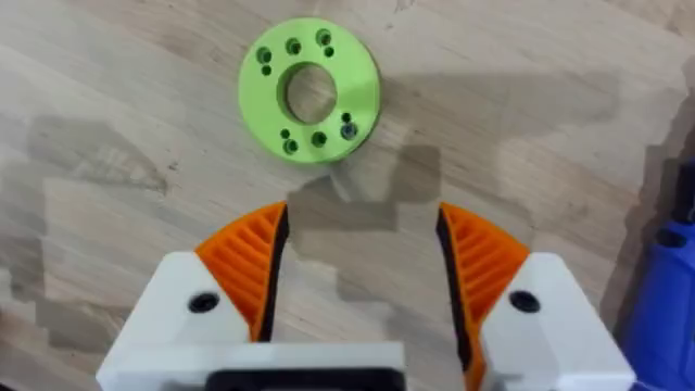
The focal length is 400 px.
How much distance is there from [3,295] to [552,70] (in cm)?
44.5

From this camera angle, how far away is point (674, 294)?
9.54 inches

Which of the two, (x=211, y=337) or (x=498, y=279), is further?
(x=498, y=279)

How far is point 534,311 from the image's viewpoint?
11.4 cm

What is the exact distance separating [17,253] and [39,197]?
54mm

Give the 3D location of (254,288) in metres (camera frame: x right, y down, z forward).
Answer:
(-0.031, 0.032, 0.128)

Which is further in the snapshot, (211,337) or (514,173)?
(514,173)

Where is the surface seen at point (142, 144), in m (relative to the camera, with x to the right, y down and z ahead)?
(-0.149, -0.032, 0.283)

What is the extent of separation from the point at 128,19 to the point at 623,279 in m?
0.381

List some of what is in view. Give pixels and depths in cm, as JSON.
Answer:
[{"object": "small dark screw", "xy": [349, 130], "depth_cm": 24.9}]

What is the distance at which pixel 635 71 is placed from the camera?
246 millimetres

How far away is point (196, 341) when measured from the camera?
10.3 centimetres

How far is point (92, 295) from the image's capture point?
0.314m

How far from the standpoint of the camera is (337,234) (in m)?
0.284

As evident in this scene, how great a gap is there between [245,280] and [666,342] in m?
0.271

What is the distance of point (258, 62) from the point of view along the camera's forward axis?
24.6 centimetres

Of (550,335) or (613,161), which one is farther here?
(613,161)

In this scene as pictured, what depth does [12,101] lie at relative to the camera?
0.284 metres
